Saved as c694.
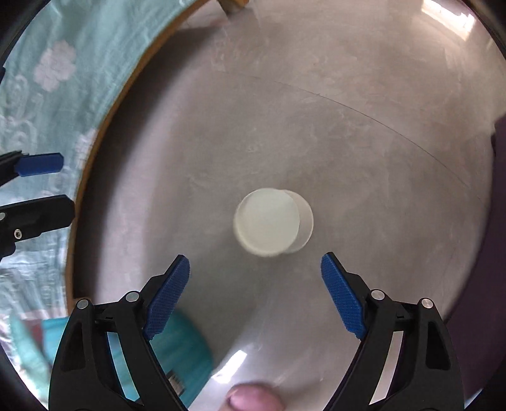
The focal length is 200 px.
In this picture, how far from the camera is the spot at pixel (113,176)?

Estimated at 331 millimetres.

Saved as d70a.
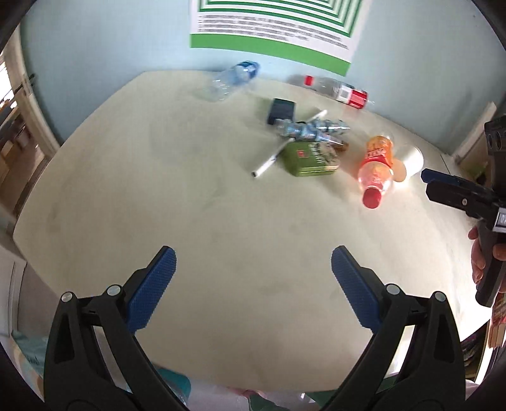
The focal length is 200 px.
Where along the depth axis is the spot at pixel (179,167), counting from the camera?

298 millimetres, roughly.

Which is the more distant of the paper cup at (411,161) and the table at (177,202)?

The paper cup is further away.

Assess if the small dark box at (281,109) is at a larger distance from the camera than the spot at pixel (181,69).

no

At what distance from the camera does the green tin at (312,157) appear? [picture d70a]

Approximately 310 millimetres.

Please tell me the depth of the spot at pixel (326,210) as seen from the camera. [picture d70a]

Its depth is about 284 millimetres.

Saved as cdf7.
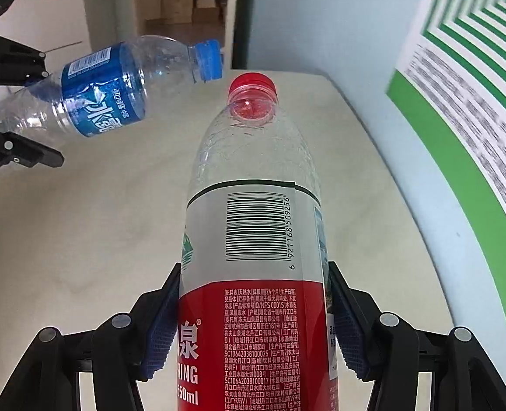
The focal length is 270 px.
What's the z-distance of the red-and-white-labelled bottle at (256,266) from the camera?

The depth is 82 millimetres.

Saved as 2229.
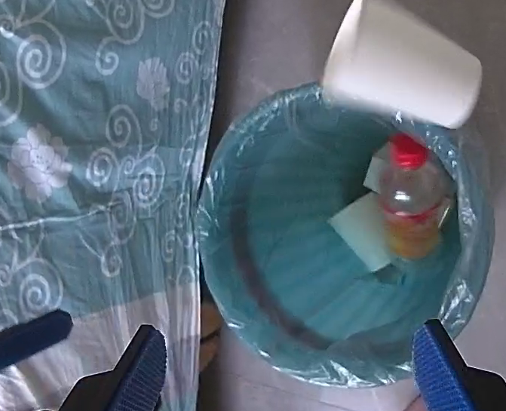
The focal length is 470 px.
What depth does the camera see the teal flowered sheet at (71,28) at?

385 millimetres or so.

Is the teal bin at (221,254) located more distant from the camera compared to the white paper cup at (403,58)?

yes

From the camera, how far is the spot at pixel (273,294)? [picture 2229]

The camera is 449 millimetres from the spot at pixel (273,294).

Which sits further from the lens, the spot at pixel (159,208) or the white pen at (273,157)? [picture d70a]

The white pen at (273,157) sits farther back.

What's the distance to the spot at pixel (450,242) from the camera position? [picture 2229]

Roughly 475 millimetres.

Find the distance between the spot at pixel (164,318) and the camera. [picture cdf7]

Close to 80 millimetres.

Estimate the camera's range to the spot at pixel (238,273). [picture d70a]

It's roughly 221 millimetres from the lens.

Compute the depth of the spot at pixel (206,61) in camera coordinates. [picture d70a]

The spot at pixel (206,61) sits about 492 millimetres away.

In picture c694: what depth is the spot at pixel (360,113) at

204 millimetres, roughly.

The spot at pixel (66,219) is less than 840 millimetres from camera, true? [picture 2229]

yes

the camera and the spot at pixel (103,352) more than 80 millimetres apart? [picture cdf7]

no

